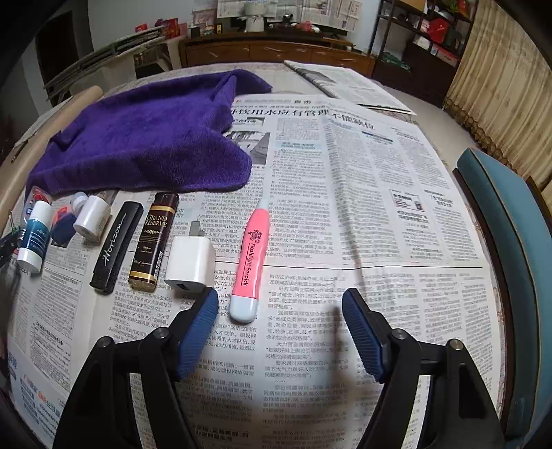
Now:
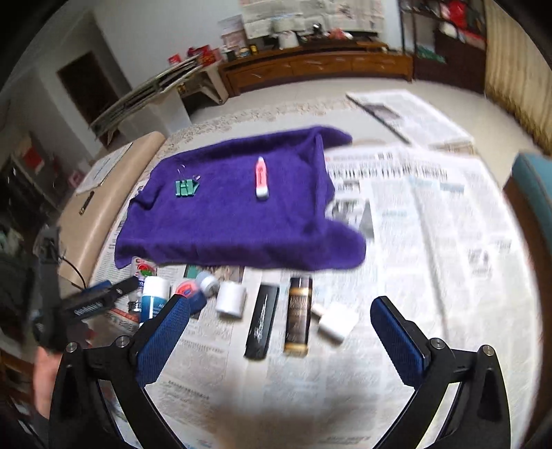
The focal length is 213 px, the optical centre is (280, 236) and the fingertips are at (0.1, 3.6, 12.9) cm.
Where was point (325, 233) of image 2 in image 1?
[197, 140]
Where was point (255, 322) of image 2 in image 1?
[106, 245]
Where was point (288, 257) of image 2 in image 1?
[155, 169]
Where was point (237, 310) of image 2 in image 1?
[93, 229]
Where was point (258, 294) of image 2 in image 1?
[119, 213]
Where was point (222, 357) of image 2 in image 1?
[76, 290]
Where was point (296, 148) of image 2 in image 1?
[210, 91]
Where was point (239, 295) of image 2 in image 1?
[98, 212]
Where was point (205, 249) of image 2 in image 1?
[87, 169]
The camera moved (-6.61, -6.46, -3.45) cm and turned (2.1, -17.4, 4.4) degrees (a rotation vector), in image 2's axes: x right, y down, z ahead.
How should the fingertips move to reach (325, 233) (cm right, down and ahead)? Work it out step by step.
In image 1: (197, 140)
Lens distortion: too large to triangulate
Depth ≈ 19.9 cm
Right of the camera = (x − centre x) × depth / focal length = (325 − 280) × 19.9 / 213 = 4.2 cm
Down from the camera = (y − centre y) × depth / focal length = (233 − 236) × 19.9 / 213 = -0.3 cm
From the fingertips = (right, down, depth) − fingertips = (4.2, -0.3, 19.9) − (0.1, 3.6, 12.9) = (4.1, -3.9, 7.0) cm
Would the fingertips close on that exact spot? no
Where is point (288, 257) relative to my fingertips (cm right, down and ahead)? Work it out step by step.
In image 1: (155, 169)
Lens distortion: too large to triangulate
Depth ≈ 21.1 cm
Right of the camera = (x − centre x) × depth / focal length = (288 − 280) × 21.1 / 213 = 0.8 cm
Down from the camera = (y − centre y) × depth / focal length = (257 − 236) × 21.1 / 213 = 2.1 cm
From the fingertips = (right, down, depth) − fingertips = (0.8, 2.1, 21.1) − (0.1, 3.6, 12.9) = (0.7, -1.5, 8.2) cm
Would the fingertips close on that exact spot? no
